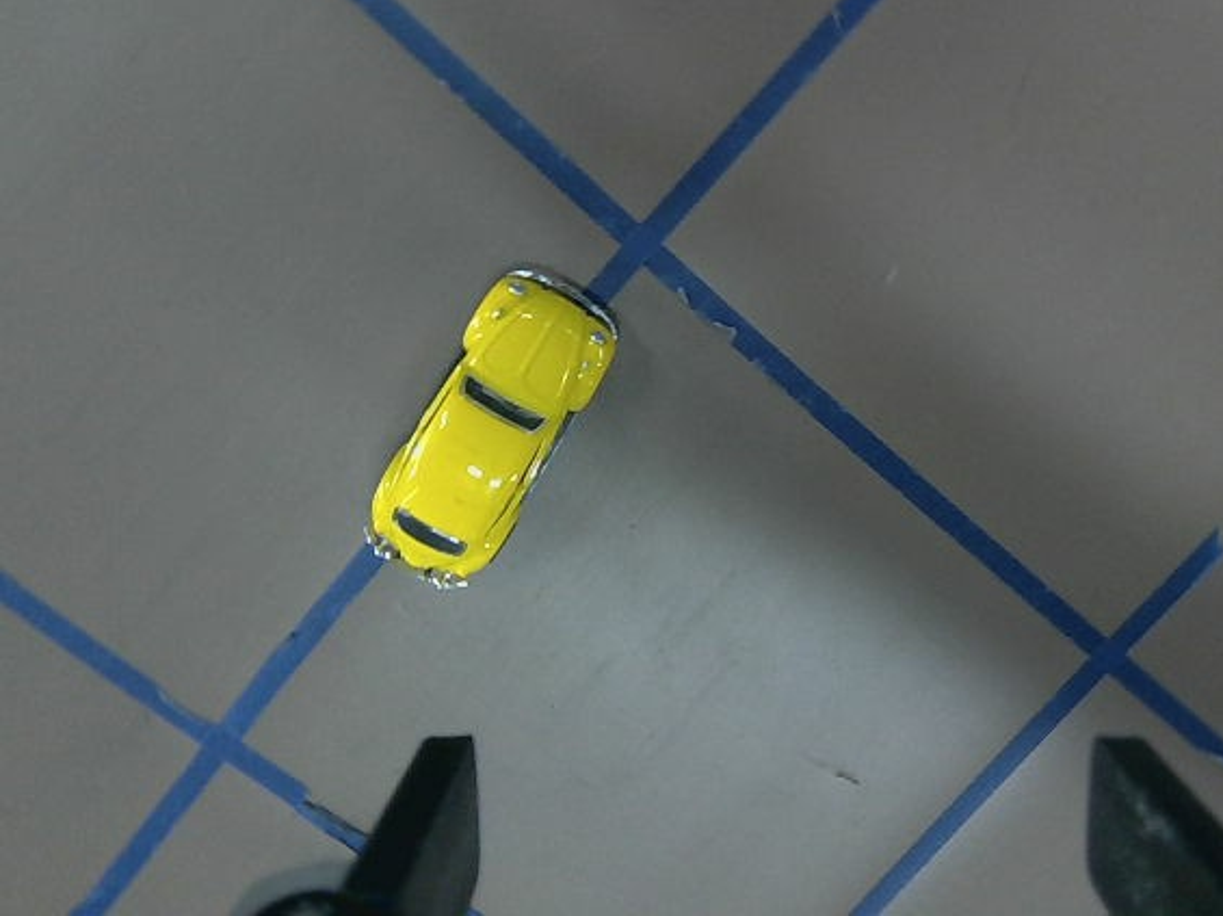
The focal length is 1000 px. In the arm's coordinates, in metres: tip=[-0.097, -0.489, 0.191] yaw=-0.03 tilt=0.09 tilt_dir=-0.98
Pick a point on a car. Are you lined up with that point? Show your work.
Car: at (542, 341)
Going straight down, the gripper lands at: (705, 467)
Gap right in the image ≈ -0.052 m
Gap up in the image ≈ 0.048 m
Image right, in the arm's axes = (cos(yaw), sin(yaw)) = (cos(-0.03), sin(-0.03)) = (1.000, -0.030)
Image up, in the arm's axes = (-sin(yaw), cos(yaw)) = (0.030, 1.000)
Move = gap right × image right + gap up × image up = -0.052 × (1.000, -0.030) + 0.048 × (0.030, 1.000) = (-0.051, 0.050) m
Goal = tip + move = (-0.097, -0.489) + (-0.051, 0.050) = (-0.148, -0.439) m
Length of the move = √((-0.051)² + 0.050²) = 0.071 m
Lined up (within 0.02 m)? 0.071 ≥ 0.02, so no
